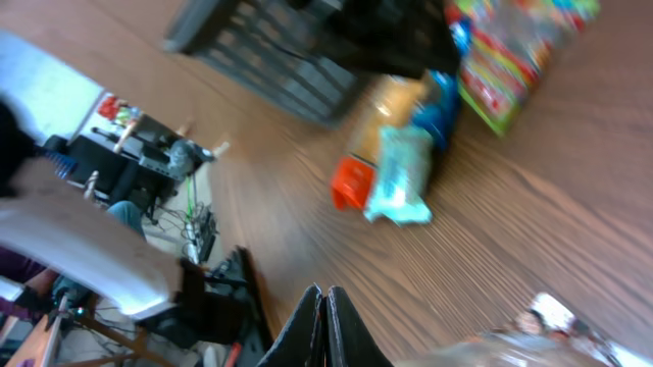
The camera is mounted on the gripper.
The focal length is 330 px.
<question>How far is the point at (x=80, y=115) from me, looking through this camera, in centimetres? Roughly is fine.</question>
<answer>375 cm from the camera.</answer>
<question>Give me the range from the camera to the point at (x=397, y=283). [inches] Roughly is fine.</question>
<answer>It's about 14 in away.</answer>
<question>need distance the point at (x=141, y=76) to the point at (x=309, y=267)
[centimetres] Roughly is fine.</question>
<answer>Around 60 cm, point to point.</answer>
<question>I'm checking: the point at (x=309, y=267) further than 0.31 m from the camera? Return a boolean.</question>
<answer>true</answer>
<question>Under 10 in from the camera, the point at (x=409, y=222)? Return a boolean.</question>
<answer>false</answer>
